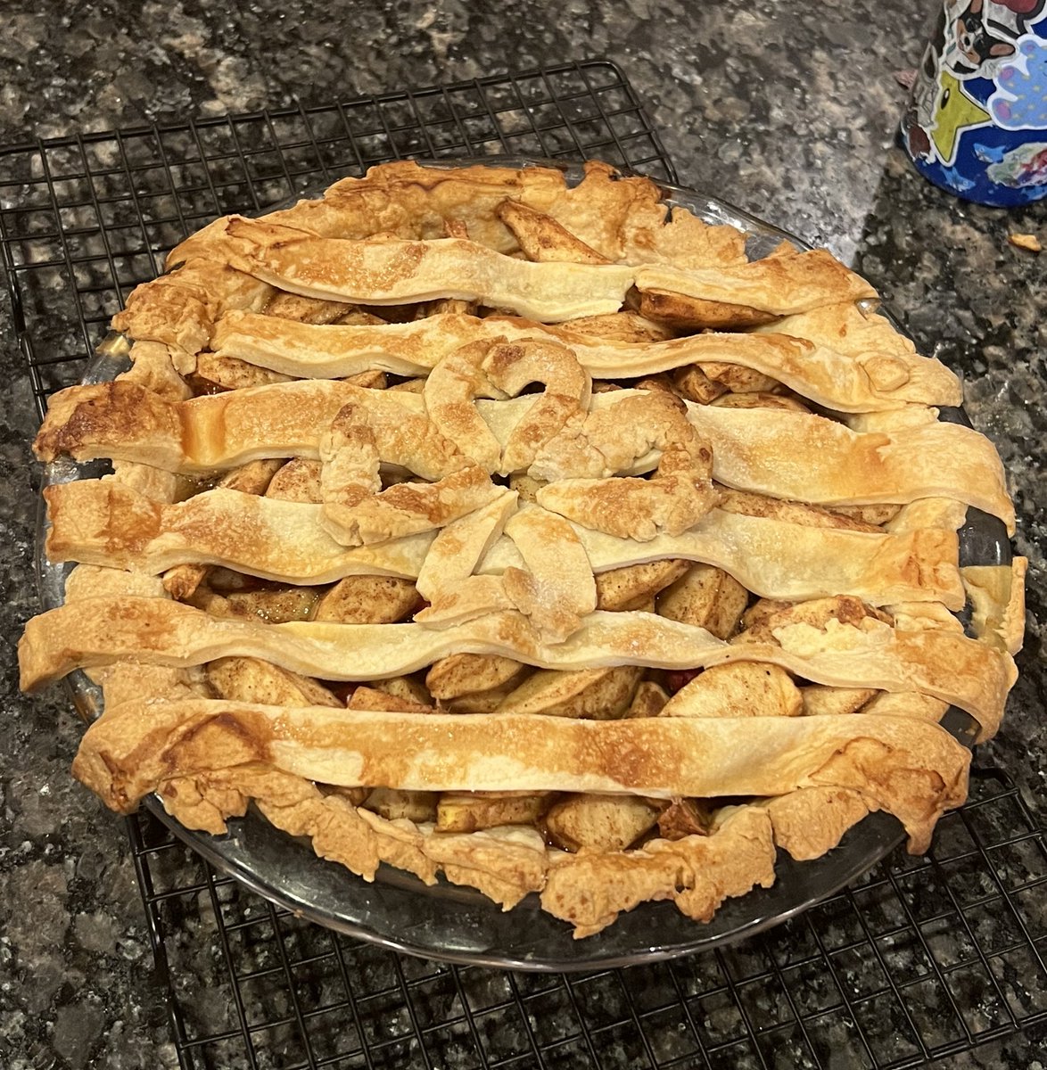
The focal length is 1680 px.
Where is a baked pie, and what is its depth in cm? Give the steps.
Position in the image: (522, 545)
Opposite edges: (49, 492), (1016, 604)
Apparent size = sqrt((1016 - 49)^2 + (604 - 492)^2) = 973 px
Real size: about 25.2 cm
Depth = focal length * real size / apparent size = 1680 * 25.2 / 973 = 43.5 cm
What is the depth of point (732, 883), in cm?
39.3
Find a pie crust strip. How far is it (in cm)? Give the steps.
Position in the image: (520, 642)
Opposite edges: (26, 635), (1008, 664)
Apparent size = sqrt((1008 - 26)^2 + (664 - 635)^2) = 982 px
Real size: about 24.3 cm
Depth = focal length * real size / apparent size = 1680 * 24.3 / 982 = 41.6 cm
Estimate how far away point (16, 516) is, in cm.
51.8
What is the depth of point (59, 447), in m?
0.44
